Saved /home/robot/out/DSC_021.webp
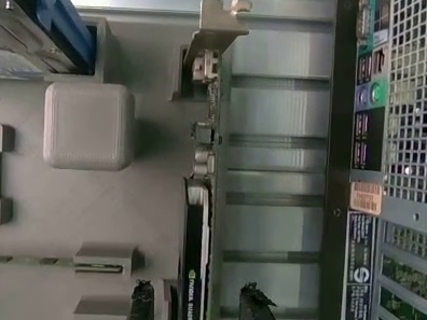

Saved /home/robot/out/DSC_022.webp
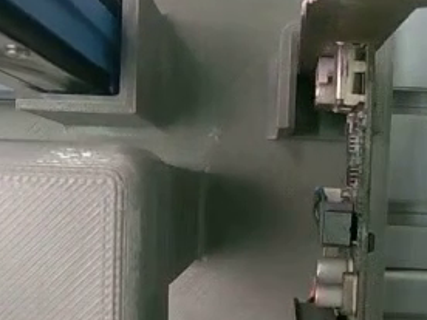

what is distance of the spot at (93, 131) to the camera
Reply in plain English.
Looks like 21.4 cm.
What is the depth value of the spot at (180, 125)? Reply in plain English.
21.2 cm from the camera.
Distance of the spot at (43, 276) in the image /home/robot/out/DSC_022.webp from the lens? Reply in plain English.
About 7.0 cm.
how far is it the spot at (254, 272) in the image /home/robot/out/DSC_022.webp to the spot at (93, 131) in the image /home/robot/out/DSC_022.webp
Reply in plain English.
That's roughly 7.2 cm.
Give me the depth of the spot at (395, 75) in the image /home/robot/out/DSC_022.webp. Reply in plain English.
Looks like 21.1 cm.
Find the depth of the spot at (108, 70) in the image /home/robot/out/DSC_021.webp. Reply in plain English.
Estimated at 24.9 cm.
